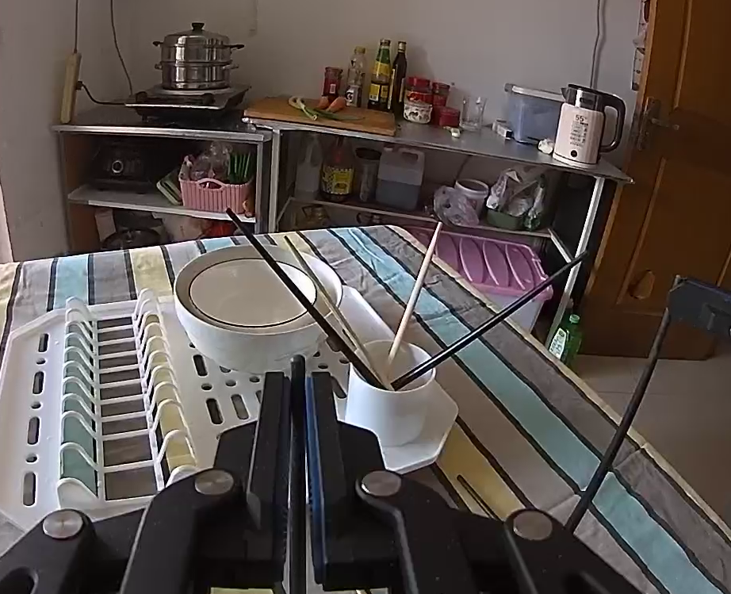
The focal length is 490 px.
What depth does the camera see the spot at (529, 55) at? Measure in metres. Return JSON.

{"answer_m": 1.578}

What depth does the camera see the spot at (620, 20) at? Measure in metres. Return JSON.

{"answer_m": 1.484}

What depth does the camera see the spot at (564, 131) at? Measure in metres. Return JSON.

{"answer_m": 1.337}

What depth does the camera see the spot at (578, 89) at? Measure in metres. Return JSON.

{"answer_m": 1.261}

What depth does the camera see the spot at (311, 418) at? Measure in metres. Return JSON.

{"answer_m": 0.103}

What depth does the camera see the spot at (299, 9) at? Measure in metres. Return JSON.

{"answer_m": 1.536}

